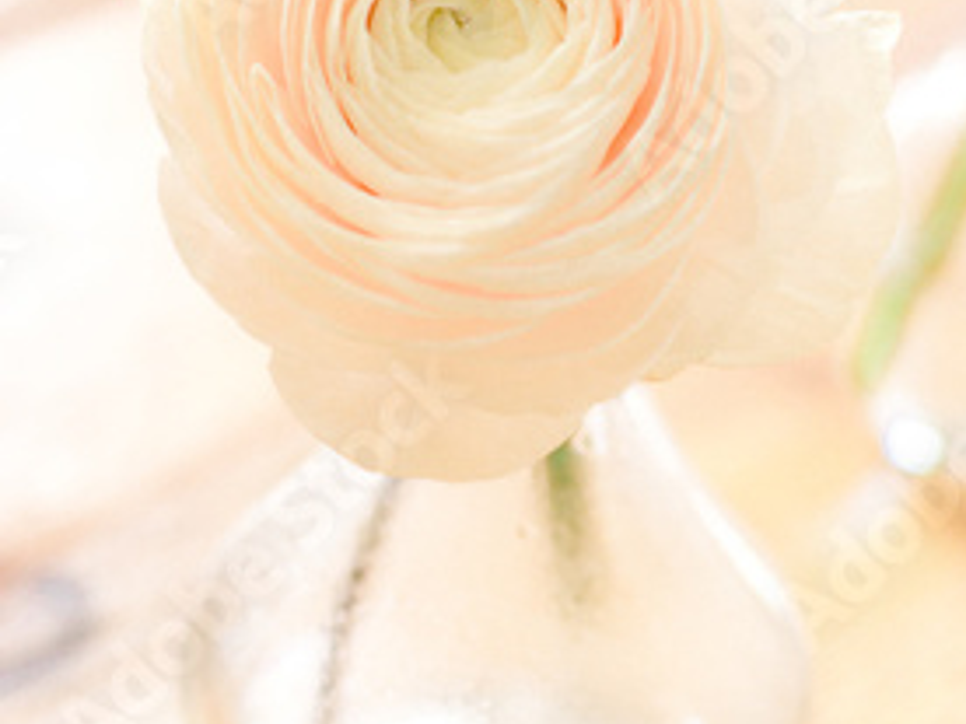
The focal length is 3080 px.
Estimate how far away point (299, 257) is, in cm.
33.9
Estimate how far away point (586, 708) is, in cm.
40.8
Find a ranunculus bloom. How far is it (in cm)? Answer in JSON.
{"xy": [502, 89], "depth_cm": 34.3}
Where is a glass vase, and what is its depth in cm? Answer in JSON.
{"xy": [498, 694], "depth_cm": 40.4}
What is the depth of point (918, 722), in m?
0.461
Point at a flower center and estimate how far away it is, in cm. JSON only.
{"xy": [467, 15], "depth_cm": 35.3}
